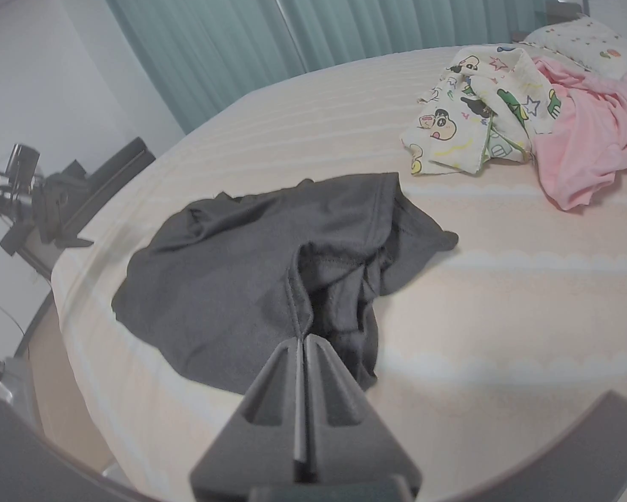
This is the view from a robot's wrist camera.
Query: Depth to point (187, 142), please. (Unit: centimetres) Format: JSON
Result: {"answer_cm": 74.7}
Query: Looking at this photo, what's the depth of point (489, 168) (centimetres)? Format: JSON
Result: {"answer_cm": 18.2}
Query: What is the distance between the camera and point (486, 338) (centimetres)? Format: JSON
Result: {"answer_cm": 11.0}
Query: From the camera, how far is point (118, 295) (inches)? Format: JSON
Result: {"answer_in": 8.2}
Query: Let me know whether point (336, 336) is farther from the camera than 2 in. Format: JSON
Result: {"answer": true}
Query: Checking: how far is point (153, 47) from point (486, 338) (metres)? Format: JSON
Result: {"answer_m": 2.700}
